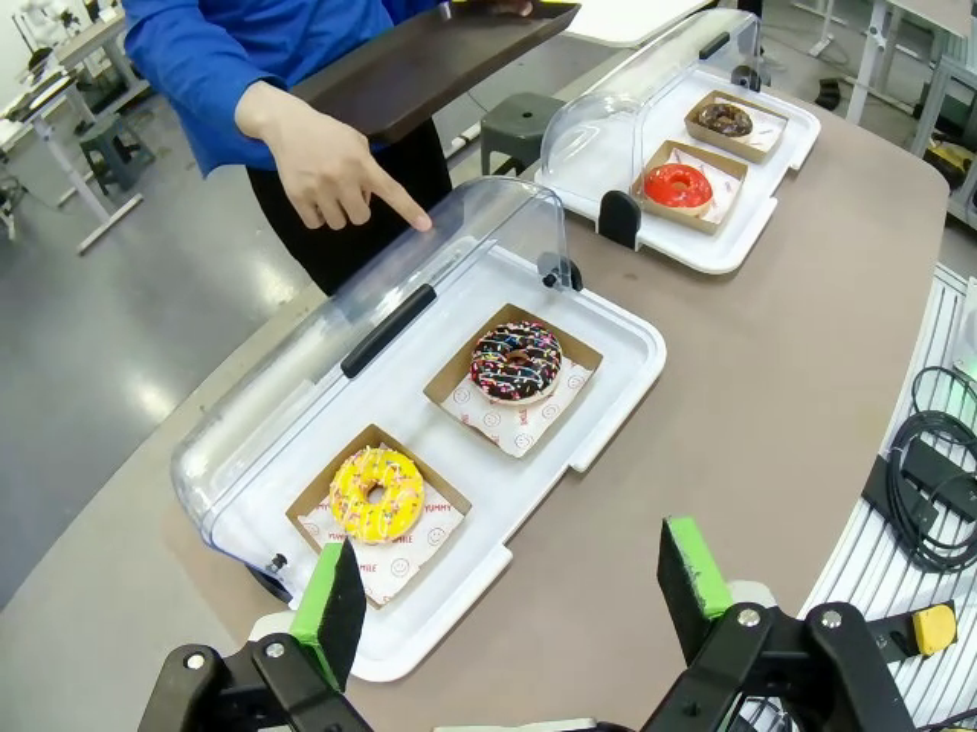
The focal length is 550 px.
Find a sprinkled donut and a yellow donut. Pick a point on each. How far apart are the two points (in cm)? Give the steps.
Sprinkled donut: at (516, 359), depth ≈ 56.3 cm
Yellow donut: at (377, 522), depth ≈ 49.5 cm
Offset in the image plane ≈ 20.2 cm
Depth offset = 56.3 − 49.5 = 6.8 cm
Total distance = √(offset in the image plane² + depth offset²) = √(20.2² + 6.8²) = 21.3 cm
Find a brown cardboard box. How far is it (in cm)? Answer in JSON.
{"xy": [727, 144], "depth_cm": 72.3}
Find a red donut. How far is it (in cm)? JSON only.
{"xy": [677, 186], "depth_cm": 66.7}
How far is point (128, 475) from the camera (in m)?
1.644
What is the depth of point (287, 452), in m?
0.577
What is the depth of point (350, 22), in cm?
62.6
